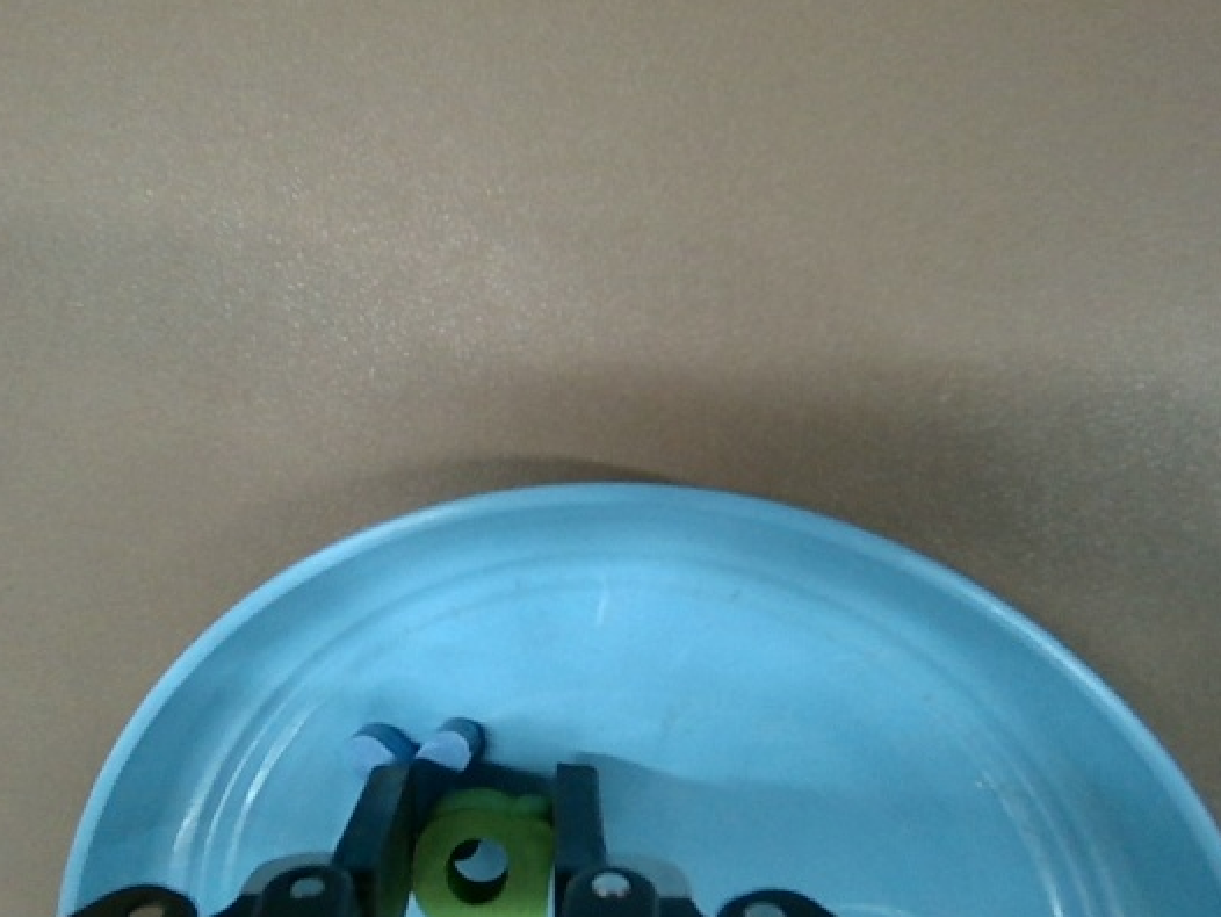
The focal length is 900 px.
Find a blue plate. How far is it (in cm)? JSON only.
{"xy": [804, 709], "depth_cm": 15.7}
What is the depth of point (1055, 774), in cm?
14.4
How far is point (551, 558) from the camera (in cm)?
15.4
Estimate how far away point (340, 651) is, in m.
0.162
